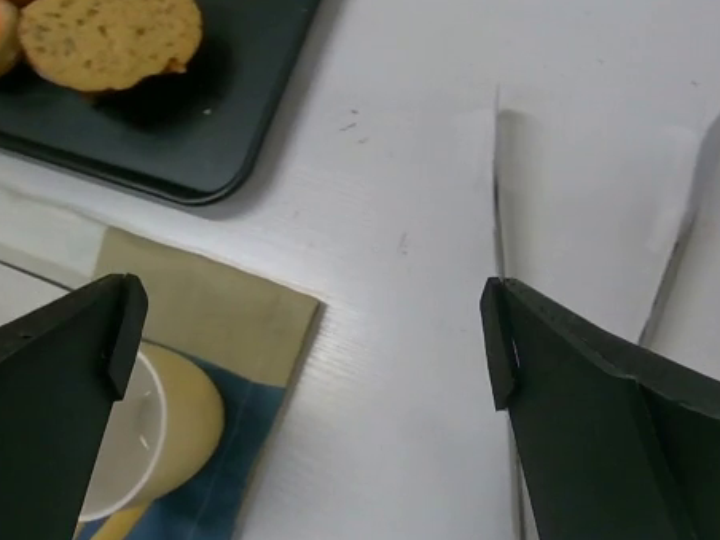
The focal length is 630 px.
(1) To reach the cup from the image centre, should the gripper move towards or away from the image's left edge?
Solution: Towards.
(2) Suppose a half-photo thumbnail must include the cup. Which half, right or left, should it show?
Solution: Left.
